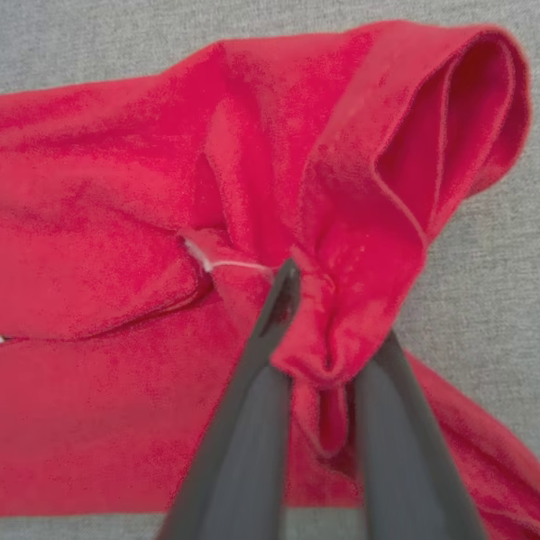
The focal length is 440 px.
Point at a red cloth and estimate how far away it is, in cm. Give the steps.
Pixel: (28, 217)
Endpoints: (122, 80), (135, 511)
Span in pixels = sqrt((135 - 122)^2 + (511 - 80)^2) = 431 px
True span ≈ 14.1 cm
Distance = focal length * true span / span in pixels = 440 * 14.1 / 431 = 14.4 cm
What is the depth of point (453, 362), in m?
0.130
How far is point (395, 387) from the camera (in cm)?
6.9
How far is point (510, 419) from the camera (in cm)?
12.5
